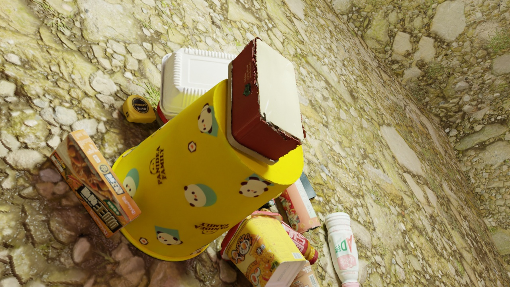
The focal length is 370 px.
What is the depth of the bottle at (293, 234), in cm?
80.9
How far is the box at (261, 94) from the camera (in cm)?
50.4
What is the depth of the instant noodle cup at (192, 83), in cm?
69.0
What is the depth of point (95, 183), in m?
0.530
